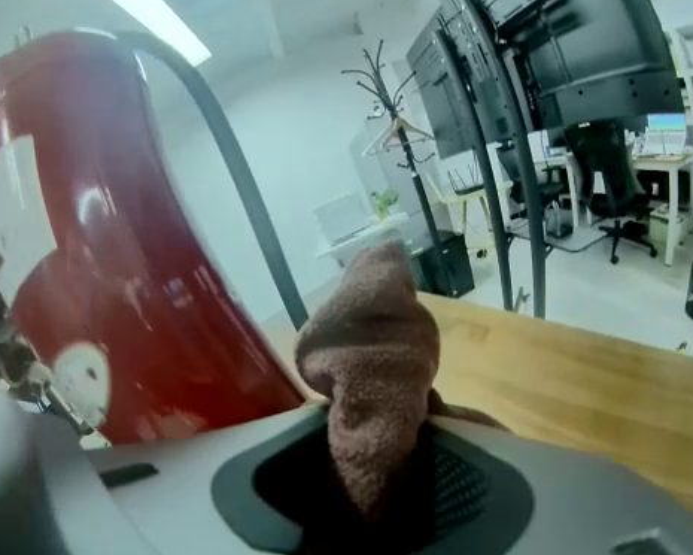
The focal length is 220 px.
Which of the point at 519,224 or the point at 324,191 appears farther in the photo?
the point at 324,191

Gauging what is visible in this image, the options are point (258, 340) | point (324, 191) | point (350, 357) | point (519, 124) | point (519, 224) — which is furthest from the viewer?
point (324, 191)

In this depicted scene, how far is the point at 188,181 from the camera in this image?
2.096 m

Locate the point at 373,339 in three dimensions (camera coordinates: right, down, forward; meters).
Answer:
(0.010, 0.023, 0.081)

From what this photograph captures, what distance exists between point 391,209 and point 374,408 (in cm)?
145.8

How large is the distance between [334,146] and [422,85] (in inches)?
49.56

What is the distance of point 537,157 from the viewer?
201.5cm

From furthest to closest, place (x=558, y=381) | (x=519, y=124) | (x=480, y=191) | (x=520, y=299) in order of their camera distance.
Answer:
1. (x=480, y=191)
2. (x=520, y=299)
3. (x=519, y=124)
4. (x=558, y=381)

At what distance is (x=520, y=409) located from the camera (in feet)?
0.526

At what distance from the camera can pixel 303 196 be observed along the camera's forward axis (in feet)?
7.324

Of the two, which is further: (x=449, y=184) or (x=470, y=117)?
(x=449, y=184)

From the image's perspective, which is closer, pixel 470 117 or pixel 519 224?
pixel 470 117

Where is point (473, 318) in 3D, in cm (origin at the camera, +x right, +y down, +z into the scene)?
(19.6, 6.3, 31.2)

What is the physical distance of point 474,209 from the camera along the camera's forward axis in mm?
1856

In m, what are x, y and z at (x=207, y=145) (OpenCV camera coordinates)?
(-1.461, -1.373, 2.017)

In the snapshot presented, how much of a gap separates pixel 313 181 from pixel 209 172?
1112 mm

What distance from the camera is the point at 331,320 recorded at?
0.278 feet

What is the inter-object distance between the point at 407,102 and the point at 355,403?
8.602 feet

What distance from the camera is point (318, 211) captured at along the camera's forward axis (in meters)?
1.436

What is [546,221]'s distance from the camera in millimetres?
621

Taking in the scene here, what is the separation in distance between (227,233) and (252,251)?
1.094 feet

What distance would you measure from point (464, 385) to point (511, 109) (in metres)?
0.770

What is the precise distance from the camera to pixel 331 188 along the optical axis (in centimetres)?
222.8
